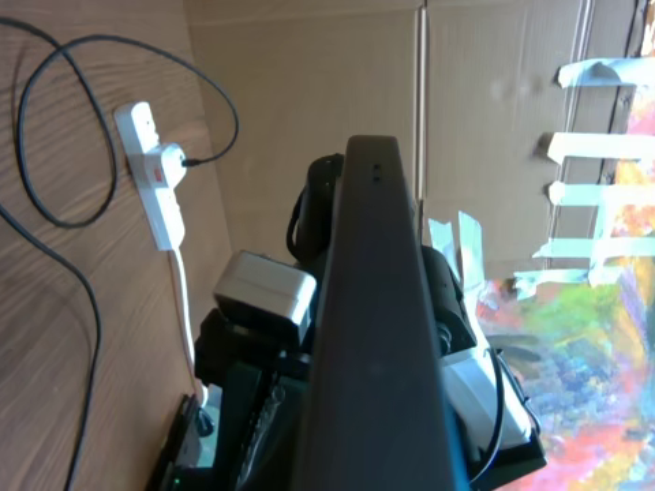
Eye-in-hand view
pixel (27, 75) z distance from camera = 40.0 centimeters
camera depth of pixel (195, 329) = 76.6 centimeters
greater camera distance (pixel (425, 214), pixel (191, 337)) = pixel (425, 214)
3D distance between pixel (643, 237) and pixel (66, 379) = 116.2 centimeters
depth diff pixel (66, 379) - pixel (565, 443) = -92.7 centimeters
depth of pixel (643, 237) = 101.5 centimeters
